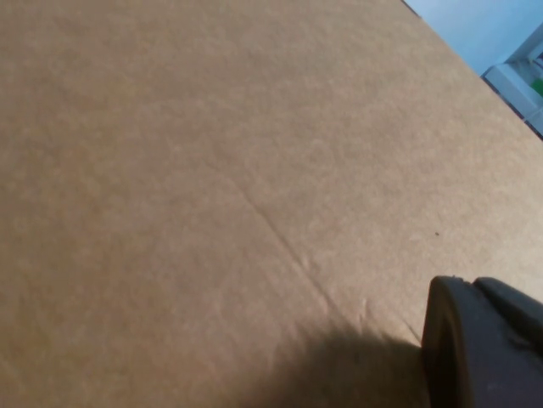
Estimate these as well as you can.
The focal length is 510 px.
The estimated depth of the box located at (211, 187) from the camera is 0.13 meters.
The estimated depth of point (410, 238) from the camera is 0.15 meters.
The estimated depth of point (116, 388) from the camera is 0.09 meters.
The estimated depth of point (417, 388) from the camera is 0.12 meters.
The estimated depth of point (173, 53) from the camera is 0.16 meters.
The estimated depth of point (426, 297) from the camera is 0.13 meters.
